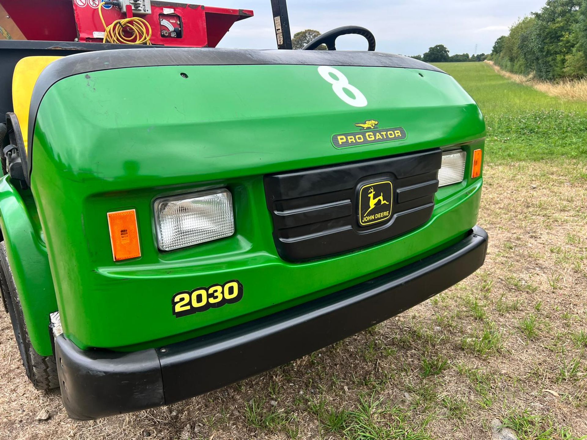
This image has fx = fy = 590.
longest dimension the pro gator badge near (x=368, y=135) -> Estimated 0.6ft.
longest dimension the clear headlight lens near (x=193, y=219) -> Estimated 0.6ft.
Depth of the pro gator badge near (x=368, y=135) from the viewer? -> It's roughly 4.8ft from the lens.
